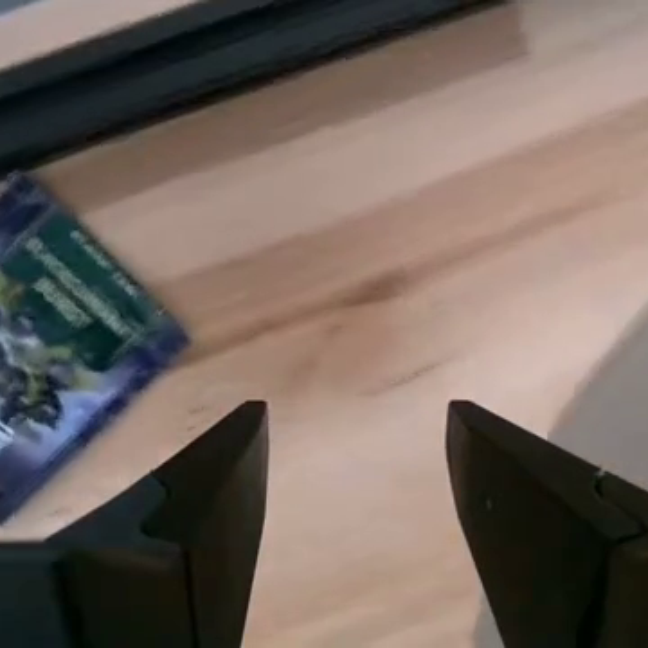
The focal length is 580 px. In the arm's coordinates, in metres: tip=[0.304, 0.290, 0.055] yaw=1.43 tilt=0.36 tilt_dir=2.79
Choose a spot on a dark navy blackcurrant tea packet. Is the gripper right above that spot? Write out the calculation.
Dark navy blackcurrant tea packet: pixel (24, 339)
Going straight down, the gripper lands at: (325, 393)
Offset right in the picture ~ -0.085 m
Offset up in the picture ~ 0.016 m
Picture right, in the arm's axes = (cos(yaw), sin(yaw)) = (cos(1.43), sin(1.43)) = (0.140, 0.990)
Picture up, in the arm's axes = (-sin(yaw), cos(yaw)) = (-0.990, 0.140)
Move = offset right * picture right + offset up * picture up = -0.085 * (0.140, 0.990) + 0.016 * (-0.990, 0.140) = (-0.028, -0.082) m
Goal = tip + move = (0.304, 0.290) + (-0.028, -0.082) = (0.276, 0.208) m
Distance to move = sqrt((-0.028)**2 + (-0.082)**2) = 0.087 m
Lined up (within 0.02 m)? 0.087 >= 0.02, so no
